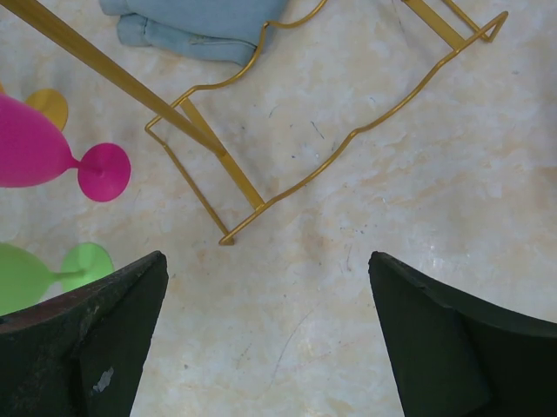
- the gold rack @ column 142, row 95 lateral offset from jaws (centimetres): left by 8
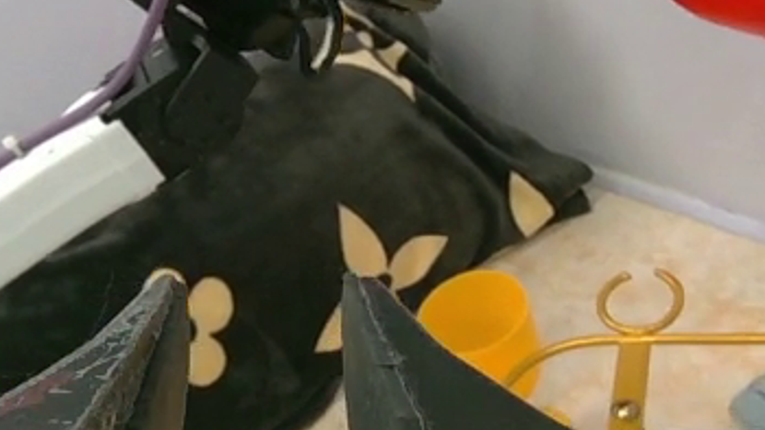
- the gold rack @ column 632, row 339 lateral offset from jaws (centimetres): right by 14
